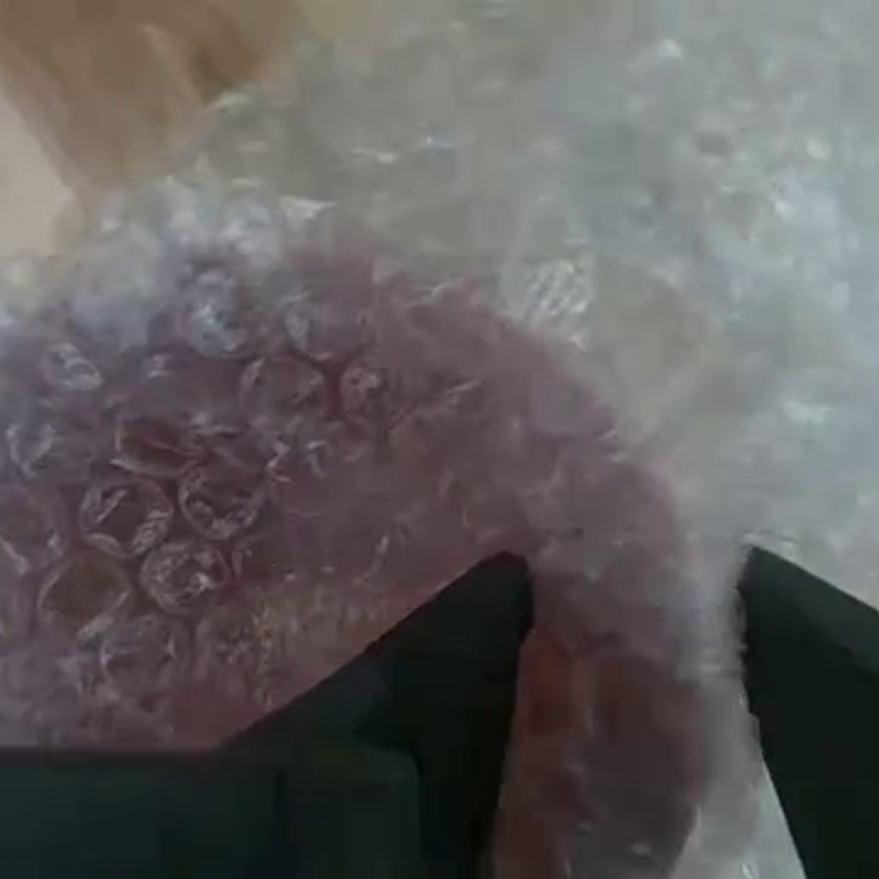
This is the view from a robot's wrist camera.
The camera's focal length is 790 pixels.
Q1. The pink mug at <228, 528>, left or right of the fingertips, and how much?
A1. 5.8 centimetres to the left

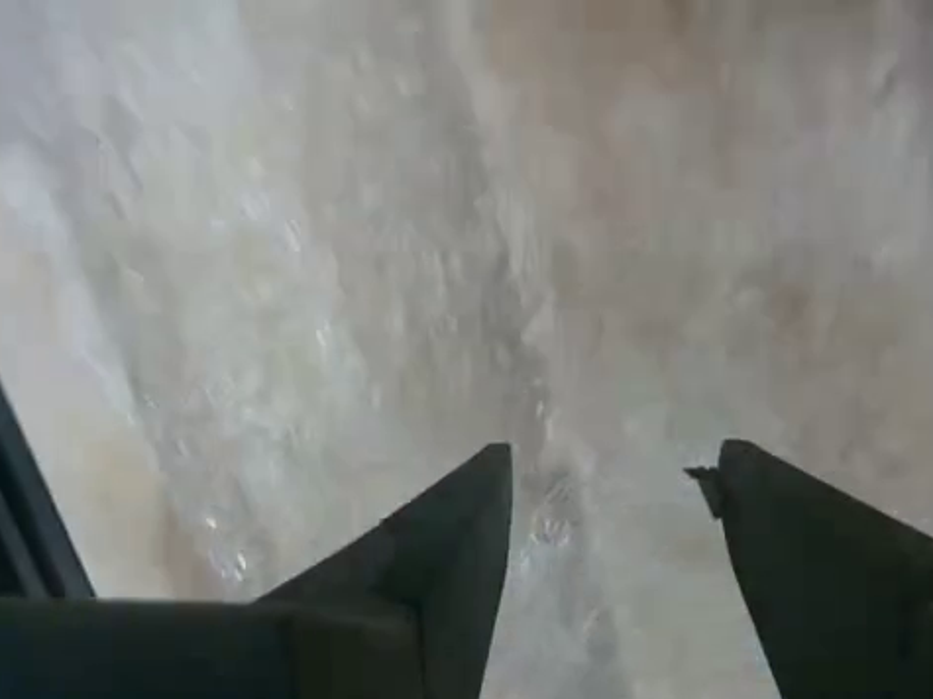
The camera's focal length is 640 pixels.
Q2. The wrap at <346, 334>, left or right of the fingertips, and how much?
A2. 6.1 centimetres to the left

